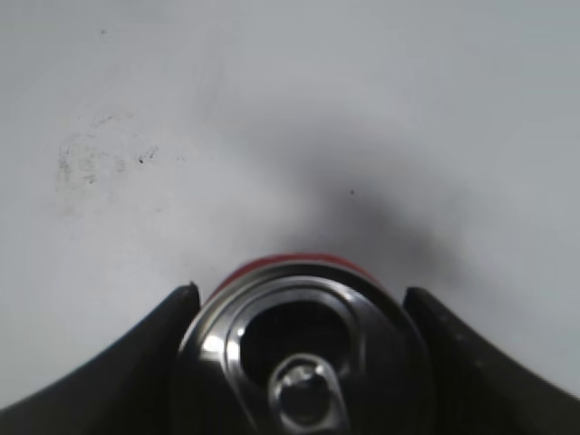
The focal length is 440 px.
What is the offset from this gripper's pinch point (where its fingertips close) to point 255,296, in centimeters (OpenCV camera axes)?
(-1.1, -1.2, -2.0)

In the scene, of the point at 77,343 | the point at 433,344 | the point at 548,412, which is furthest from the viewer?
the point at 77,343

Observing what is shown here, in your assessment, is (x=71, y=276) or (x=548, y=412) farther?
(x=71, y=276)

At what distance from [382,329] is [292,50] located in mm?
152

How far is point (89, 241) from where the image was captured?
200 mm

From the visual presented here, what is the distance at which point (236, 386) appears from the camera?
0.314ft

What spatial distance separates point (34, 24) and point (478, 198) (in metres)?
0.220

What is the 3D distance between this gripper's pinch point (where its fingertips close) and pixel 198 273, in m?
0.092

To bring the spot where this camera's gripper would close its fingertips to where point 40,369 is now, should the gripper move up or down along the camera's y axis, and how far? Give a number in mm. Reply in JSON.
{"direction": "down", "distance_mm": 38}

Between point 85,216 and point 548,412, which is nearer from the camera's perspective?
point 548,412

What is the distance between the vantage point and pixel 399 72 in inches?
8.31

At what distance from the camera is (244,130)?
0.680 ft

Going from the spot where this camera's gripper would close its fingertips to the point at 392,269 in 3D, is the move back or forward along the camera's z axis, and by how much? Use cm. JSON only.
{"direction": "forward", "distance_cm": 8.2}

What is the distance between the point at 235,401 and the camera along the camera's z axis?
9.4 centimetres

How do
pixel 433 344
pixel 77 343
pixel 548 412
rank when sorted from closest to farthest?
pixel 548 412, pixel 433 344, pixel 77 343

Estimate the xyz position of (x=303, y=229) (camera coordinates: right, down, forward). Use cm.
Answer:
(0.5, 1.1, 20.4)

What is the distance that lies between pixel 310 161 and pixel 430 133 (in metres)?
0.058

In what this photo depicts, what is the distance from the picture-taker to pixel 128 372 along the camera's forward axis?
78 millimetres

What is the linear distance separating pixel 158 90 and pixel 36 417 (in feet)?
0.552

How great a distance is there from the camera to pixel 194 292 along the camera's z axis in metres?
0.114

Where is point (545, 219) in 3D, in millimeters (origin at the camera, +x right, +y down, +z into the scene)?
(116, 7, 207)

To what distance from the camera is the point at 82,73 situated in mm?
206

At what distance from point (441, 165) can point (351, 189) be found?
1.72 inches

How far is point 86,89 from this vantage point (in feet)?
0.675

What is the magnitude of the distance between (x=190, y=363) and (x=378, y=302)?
0.044 metres

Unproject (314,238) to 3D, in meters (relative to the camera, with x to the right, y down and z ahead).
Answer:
(0.010, 0.015, 0.203)
